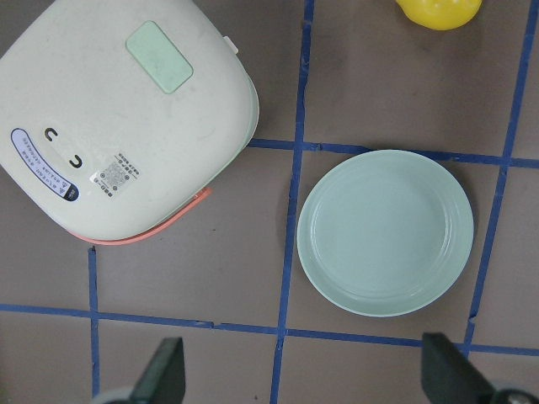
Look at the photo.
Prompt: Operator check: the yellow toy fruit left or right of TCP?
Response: right

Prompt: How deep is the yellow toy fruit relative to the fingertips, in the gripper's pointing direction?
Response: Around 240 mm to go.

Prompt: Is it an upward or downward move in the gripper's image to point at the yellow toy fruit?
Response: Up, as the camera sees it.

